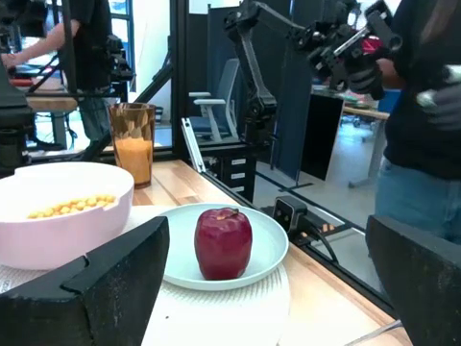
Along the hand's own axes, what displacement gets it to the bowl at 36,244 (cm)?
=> Left 21.6 cm, down 11.5 cm and forward 17.1 cm.
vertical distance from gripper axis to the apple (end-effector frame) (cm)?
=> Down 11.2 cm.
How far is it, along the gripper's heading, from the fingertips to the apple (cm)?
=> 18.8 cm.
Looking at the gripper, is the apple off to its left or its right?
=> Left.
